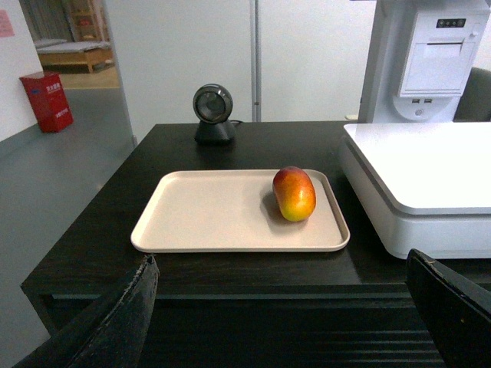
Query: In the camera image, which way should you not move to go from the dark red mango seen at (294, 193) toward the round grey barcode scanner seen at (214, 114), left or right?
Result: right
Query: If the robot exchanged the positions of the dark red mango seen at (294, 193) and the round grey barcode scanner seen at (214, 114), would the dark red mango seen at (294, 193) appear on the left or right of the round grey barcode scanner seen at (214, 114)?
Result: left
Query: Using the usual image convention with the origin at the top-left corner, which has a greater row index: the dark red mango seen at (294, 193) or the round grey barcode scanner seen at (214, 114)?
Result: the dark red mango
